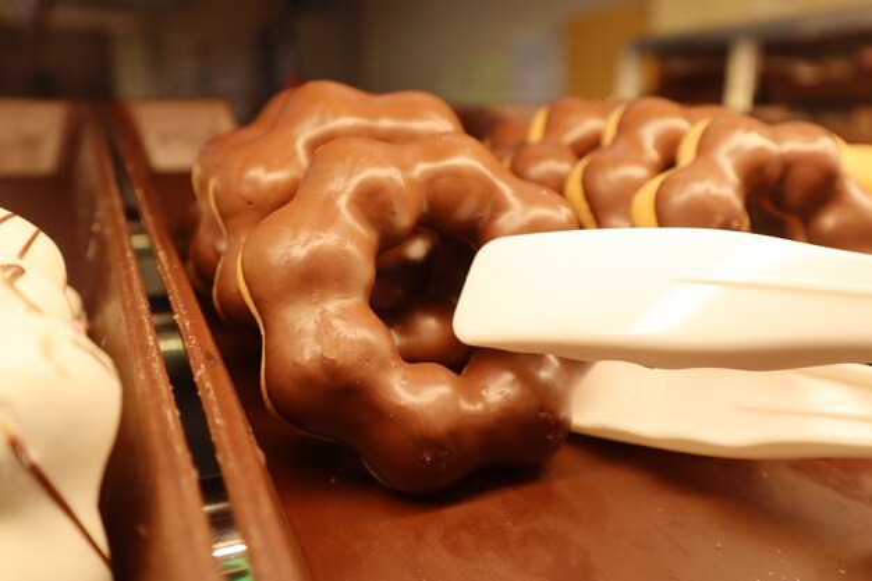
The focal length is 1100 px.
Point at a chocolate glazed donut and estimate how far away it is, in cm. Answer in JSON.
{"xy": [361, 349], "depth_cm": 23.3}
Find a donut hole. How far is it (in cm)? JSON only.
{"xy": [422, 296], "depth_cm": 27.1}
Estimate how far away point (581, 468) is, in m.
0.258
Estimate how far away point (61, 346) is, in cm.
19.2
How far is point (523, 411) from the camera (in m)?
0.245
